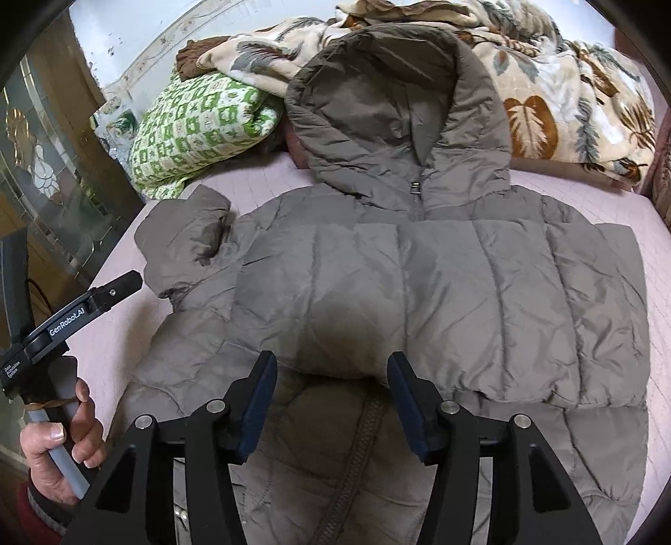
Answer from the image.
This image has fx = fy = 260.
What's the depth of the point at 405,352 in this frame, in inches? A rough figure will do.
6 in
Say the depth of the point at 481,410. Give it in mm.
137 mm
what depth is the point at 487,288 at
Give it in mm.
163 mm
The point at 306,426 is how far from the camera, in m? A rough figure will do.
0.16 m
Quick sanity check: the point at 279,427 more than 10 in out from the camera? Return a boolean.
false
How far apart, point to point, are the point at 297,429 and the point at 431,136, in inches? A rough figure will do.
15 in
